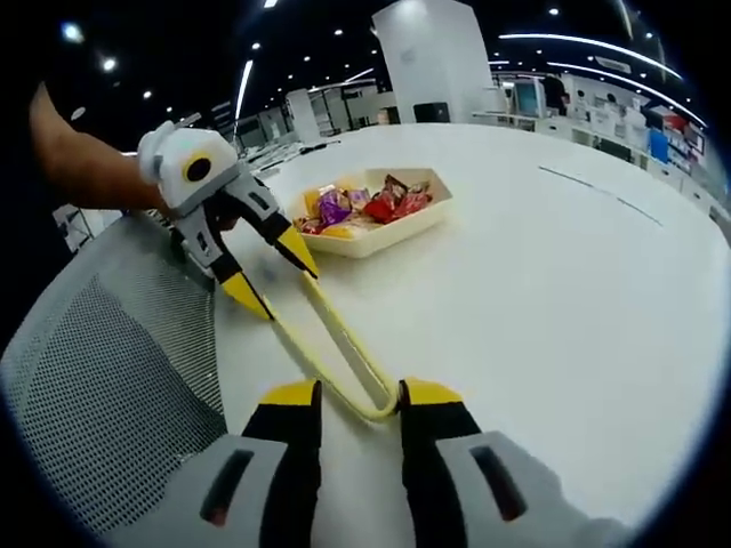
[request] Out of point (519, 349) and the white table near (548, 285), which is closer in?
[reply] point (519, 349)
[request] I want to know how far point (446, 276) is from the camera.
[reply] about 18.3 cm
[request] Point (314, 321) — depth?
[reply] about 18.0 cm
